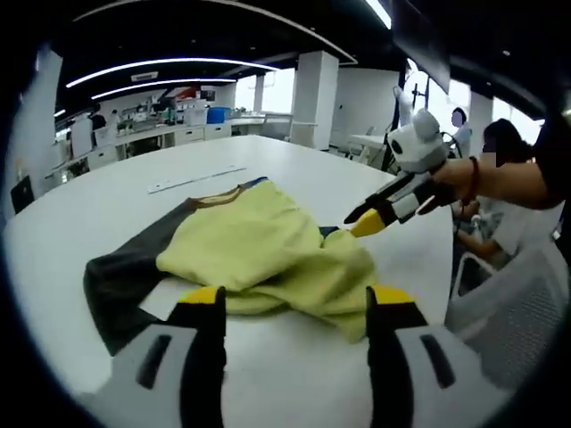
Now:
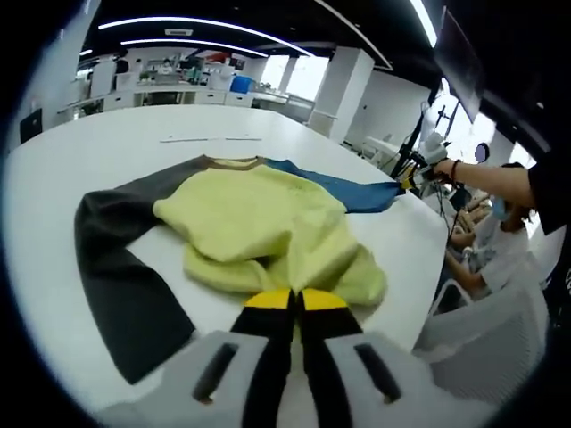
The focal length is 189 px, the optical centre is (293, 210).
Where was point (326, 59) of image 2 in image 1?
[292, 69]
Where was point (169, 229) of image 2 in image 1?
[178, 278]
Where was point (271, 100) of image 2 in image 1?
[249, 123]
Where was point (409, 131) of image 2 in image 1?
[389, 119]
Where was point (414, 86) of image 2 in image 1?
[382, 73]
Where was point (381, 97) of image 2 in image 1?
[354, 93]
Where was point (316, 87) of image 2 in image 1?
[289, 100]
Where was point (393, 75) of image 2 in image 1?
[360, 67]
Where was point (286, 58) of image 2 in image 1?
[254, 78]
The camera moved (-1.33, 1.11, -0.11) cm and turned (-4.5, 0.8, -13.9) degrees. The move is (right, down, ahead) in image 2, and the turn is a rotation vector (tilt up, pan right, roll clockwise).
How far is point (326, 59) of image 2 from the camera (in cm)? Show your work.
Match in image 1: (292, 69)
Lens distortion: too large to triangulate
Depth ~ 428.5 cm
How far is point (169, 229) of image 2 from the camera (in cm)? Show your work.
Match in image 1: (178, 278)
Lens distortion: too large to triangulate
Depth ~ 18.2 cm
